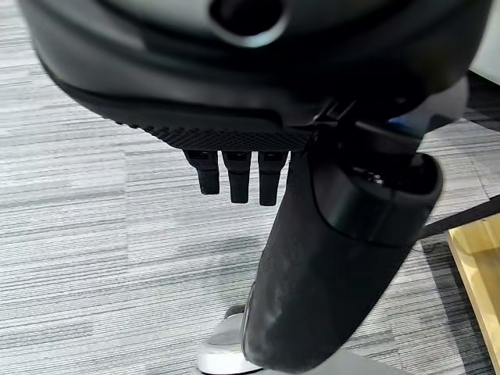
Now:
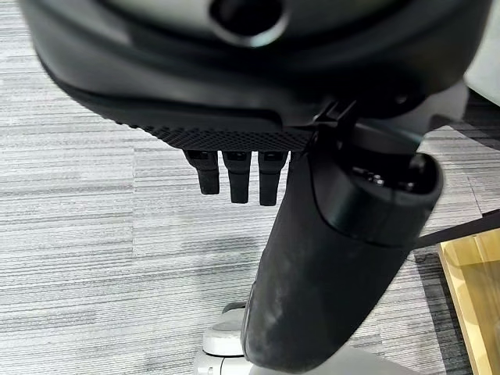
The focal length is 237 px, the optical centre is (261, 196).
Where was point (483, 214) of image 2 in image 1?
[490, 198]
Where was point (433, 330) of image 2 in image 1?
[447, 323]
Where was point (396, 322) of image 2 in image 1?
[408, 316]
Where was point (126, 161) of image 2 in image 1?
[117, 166]
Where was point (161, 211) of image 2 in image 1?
[155, 215]
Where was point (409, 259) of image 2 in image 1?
[417, 250]
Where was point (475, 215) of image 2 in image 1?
[482, 199]
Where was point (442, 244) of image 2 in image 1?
[451, 232]
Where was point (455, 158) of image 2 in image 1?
[457, 142]
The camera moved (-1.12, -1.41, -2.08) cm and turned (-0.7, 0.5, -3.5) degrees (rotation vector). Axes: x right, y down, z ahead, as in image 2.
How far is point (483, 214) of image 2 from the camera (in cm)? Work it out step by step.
Same point in image 1: (490, 198)
Lens distortion: small
With the camera's turn undone = (490, 198) rotated by (0.7, -0.5, 3.5) degrees = (485, 209)
Disparity in y = 209 - 214 = -5 px, too small to triangulate
Estimated depth ≈ 62.6 cm
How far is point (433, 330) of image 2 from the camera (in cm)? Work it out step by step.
Same point in image 1: (447, 323)
Lens distortion: small
With the camera's turn undone = (447, 323) rotated by (0.7, -0.5, 3.5) degrees = (435, 329)
Disparity in x = 435 - 433 = 2 px, too small to triangulate
Estimated depth ≈ 53.6 cm
